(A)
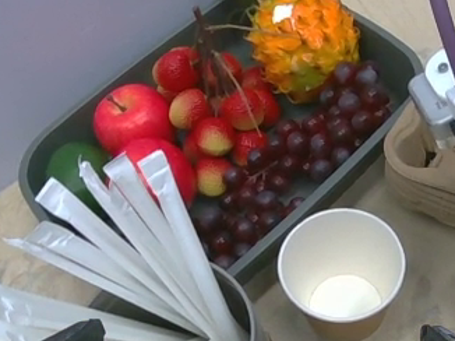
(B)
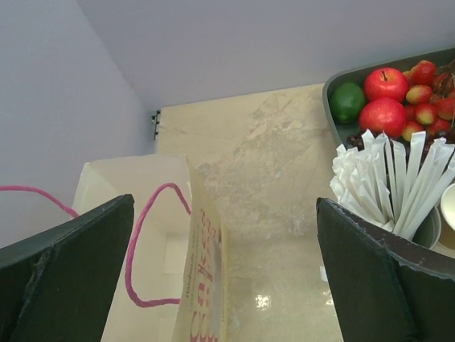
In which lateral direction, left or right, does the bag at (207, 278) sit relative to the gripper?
left

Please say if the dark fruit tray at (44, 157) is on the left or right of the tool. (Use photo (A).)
left

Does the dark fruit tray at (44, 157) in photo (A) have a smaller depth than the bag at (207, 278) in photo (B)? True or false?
false

